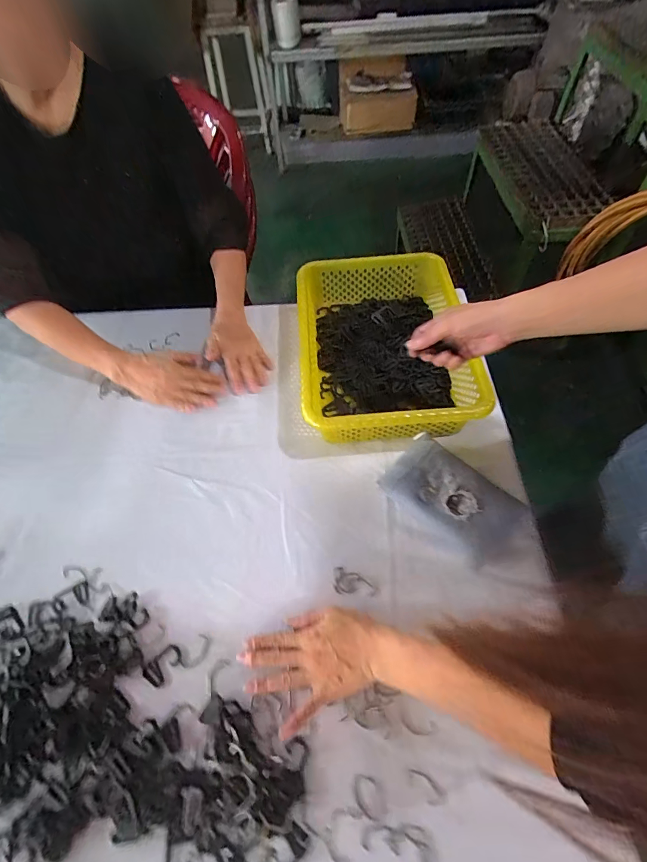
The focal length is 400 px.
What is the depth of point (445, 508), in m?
0.505
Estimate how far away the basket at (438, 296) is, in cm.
64.4
